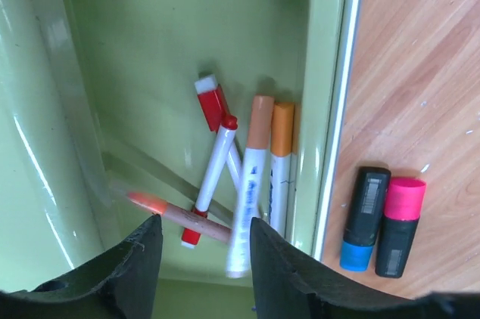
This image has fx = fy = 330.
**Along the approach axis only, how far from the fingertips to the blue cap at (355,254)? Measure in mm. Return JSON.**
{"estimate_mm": 58}

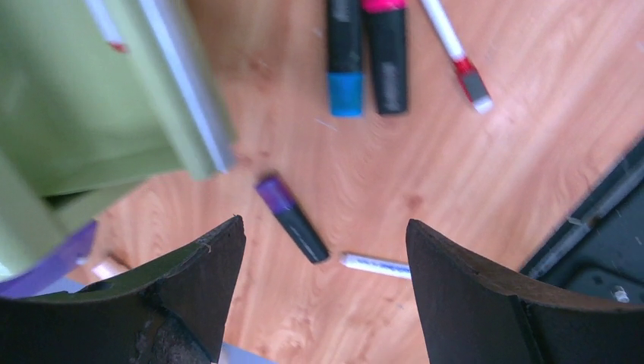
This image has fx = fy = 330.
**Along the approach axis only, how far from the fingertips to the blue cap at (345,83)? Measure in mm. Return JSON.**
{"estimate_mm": 125}

